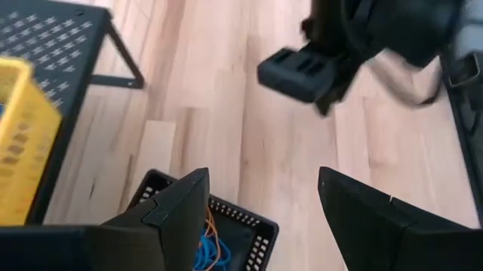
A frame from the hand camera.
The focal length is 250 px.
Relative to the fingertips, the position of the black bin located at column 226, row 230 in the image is lower.
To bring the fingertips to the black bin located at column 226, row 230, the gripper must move 1 inch to the left, 6 inches down and 6 inches forward.
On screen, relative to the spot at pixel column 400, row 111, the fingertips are lower.
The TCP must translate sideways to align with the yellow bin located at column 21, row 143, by 6 inches to the left.
